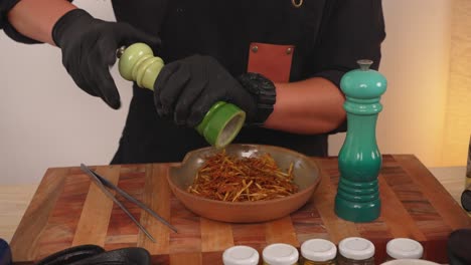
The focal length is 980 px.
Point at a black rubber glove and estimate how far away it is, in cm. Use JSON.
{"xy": [201, 91], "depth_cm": 123.6}
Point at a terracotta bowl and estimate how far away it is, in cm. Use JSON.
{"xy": [245, 209], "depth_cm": 121.8}
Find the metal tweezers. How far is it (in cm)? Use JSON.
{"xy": [127, 196], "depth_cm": 131.6}
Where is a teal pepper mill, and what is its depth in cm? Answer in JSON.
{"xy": [359, 145], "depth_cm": 124.8}
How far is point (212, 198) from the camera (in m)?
1.25
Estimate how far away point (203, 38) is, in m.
1.51
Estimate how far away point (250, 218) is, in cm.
123.4
